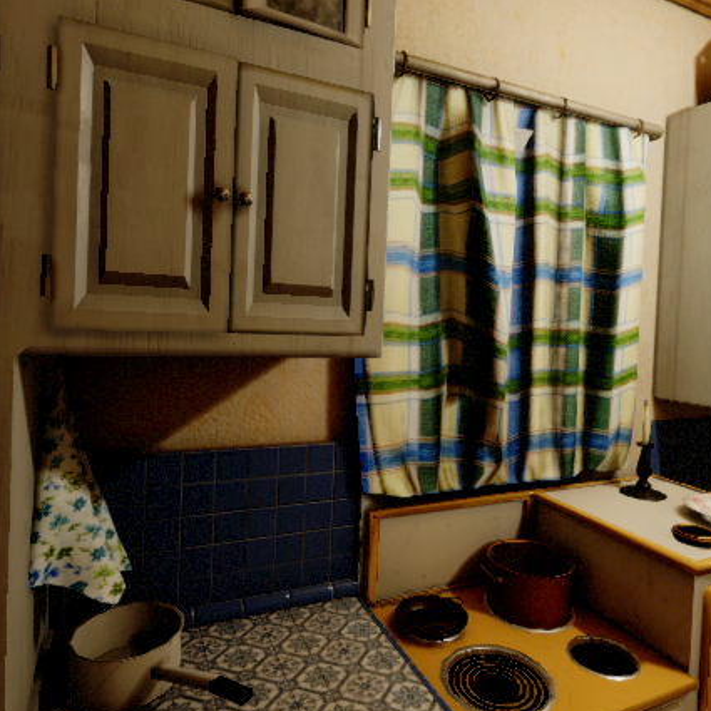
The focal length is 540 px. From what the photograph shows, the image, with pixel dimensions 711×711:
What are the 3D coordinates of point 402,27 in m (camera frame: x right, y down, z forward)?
(0.14, -1.00, 1.57)

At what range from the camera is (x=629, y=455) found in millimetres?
1986

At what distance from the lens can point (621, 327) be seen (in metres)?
1.83

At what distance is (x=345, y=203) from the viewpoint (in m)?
1.04

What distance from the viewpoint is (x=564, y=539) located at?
170 centimetres

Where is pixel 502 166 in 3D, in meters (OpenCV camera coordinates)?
(0.47, -0.60, 1.63)

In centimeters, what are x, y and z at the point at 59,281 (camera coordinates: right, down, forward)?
(-45, -12, 85)

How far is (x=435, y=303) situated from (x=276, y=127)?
84 centimetres

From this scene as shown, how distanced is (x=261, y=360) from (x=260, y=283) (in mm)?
533

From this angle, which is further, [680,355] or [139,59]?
[680,355]

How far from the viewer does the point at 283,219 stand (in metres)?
0.98

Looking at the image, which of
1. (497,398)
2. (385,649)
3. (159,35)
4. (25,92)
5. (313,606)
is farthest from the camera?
(497,398)

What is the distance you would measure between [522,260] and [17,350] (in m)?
1.44

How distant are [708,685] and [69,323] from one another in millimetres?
1646

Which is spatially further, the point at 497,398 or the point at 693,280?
the point at 693,280

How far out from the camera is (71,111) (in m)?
0.84

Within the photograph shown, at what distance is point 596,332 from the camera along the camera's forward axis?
6.14 feet

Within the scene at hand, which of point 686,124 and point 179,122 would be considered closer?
point 179,122

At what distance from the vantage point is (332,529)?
158cm

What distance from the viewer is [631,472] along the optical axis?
2.08m

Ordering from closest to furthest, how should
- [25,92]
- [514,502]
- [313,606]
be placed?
[25,92]
[313,606]
[514,502]

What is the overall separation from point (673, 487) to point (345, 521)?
1.24 m

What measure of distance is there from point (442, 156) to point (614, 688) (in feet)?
4.87
